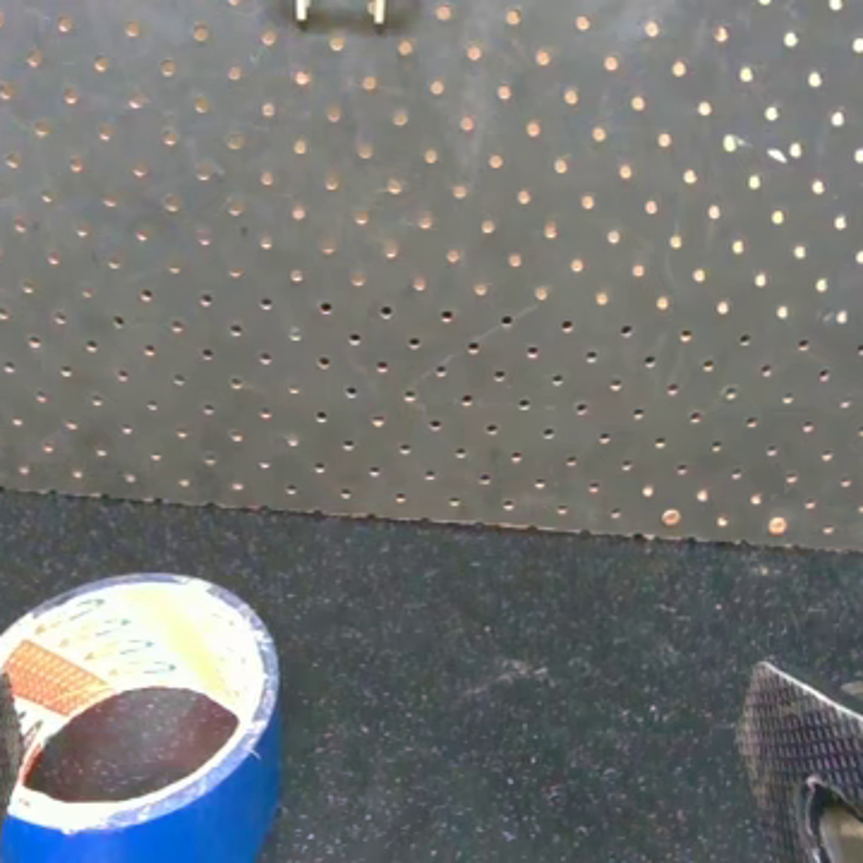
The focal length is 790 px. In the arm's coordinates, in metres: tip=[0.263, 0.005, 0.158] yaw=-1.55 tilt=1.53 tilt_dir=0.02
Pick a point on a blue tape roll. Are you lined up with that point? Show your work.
Blue tape roll: at (197, 825)
Spot straight below the gripper: below the image
Gap right in the image ~ -0.040 m
Gap up in the image ~ 0.050 m
Image right, in the arm's axes = (cos(yaw), sin(yaw)) = (cos(-1.55), sin(-1.55)) = (0.021, -1.000)
Image up, in the arm's axes = (-sin(yaw), cos(yaw)) = (1.000, 0.021)
Move = gap right * image right + gap up * image up = -0.040 * (0.021, -1.000) + 0.050 * (1.000, 0.021) = (0.049, 0.041) m
Target = tip + move = (0.263, 0.005) + (0.049, 0.041) = (0.312, 0.046) m
Length of the move = sqrt(0.049**2 + 0.041**2) = 0.064 m
Lined up (within 0.02 m)? 0.064 >= 0.02, so no
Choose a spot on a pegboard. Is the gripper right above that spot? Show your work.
Pegboard: at (590, 264)
Spot straight below the gripper: below the image
Gap right in the image ~ 0.082 m
Gap up in the image ~ 0.244 m
Image right, in the arm's axes = (cos(yaw), sin(yaw)) = (cos(-1.55), sin(-1.55)) = (0.021, -1.000)
Image up, in the arm's axes = (-sin(yaw), cos(yaw)) = (1.000, 0.021)
Move = gap right * image right + gap up * image up = 0.082 * (0.021, -1.000) + 0.244 * (1.000, 0.021) = (0.246, -0.077) m
Target = tip + move = (0.263, 0.005) + (0.246, -0.077) = (0.509, -0.072) m
Length of the move = sqrt(0.246**2 + (-0.077)**2) = 0.258 m
Lined up (within 0.02 m)? 0.258 >= 0.02, so no
